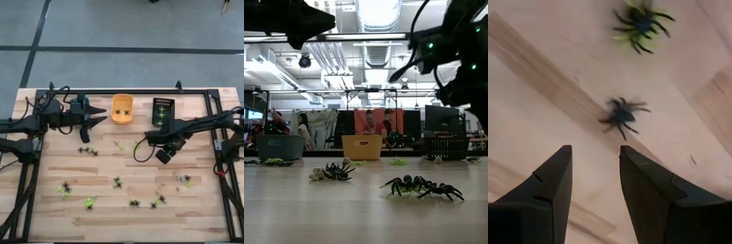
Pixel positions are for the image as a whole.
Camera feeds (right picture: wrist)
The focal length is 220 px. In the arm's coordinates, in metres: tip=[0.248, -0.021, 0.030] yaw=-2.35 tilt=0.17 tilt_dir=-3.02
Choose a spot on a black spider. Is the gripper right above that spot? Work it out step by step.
Black spider: at (623, 116)
Going straight down, the gripper lands at: (587, 119)
Error right in the picture ~ 0.025 m
Error up in the picture ~ 0.001 m
Picture right, in the arm's axes = (cos(yaw), sin(yaw)) = (cos(-2.35), sin(-2.35)) = (-0.703, -0.711)
Picture up, in the arm's axes = (-sin(yaw), cos(yaw)) = (0.711, -0.703)
Move = error right * picture right + error up * picture up = 0.025 * (-0.703, -0.711) + 0.001 * (0.711, -0.703) = (-0.017, -0.018) m
Goal = tip + move = (0.248, -0.021) + (-0.017, -0.018) = (0.231, -0.039) m
Distance to move = sqrt((-0.017)**2 + (-0.018)**2) = 0.025 m
Lined up (within 0.02 m)? 0.025 >= 0.02, so no
